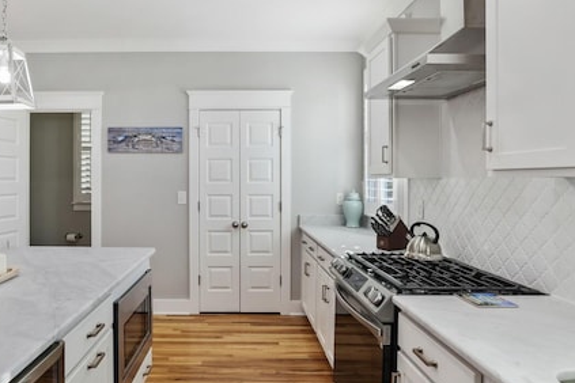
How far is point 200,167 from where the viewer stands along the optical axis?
156 inches

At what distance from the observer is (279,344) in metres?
3.36

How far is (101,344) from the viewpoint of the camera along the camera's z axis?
5.24 feet

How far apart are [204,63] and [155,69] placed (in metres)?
0.51

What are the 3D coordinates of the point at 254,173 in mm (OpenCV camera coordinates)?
(-348, -187, 4026)

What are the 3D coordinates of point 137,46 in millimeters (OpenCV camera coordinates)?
(-1530, -1474, 3893)

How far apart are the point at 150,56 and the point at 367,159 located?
8.11 ft

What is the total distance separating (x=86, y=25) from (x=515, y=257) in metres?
3.72

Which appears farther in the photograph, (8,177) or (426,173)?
(8,177)

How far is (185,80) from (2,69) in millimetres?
2250

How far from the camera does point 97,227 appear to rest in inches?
154

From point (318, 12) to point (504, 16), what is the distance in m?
2.21

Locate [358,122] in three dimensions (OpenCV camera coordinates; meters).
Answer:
(0.70, -0.70, 4.19)

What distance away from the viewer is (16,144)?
145 inches

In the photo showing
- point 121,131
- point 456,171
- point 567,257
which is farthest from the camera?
point 121,131

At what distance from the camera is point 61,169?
4.49 meters

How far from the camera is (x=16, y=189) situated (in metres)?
3.68

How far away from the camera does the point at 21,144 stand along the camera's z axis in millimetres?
3754

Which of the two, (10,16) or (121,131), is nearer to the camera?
(10,16)

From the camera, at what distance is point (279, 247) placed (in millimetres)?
4083

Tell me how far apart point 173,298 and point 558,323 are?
336 cm

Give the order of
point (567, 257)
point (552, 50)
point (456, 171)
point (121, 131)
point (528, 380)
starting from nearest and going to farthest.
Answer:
point (528, 380), point (552, 50), point (567, 257), point (456, 171), point (121, 131)

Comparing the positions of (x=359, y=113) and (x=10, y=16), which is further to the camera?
(x=359, y=113)
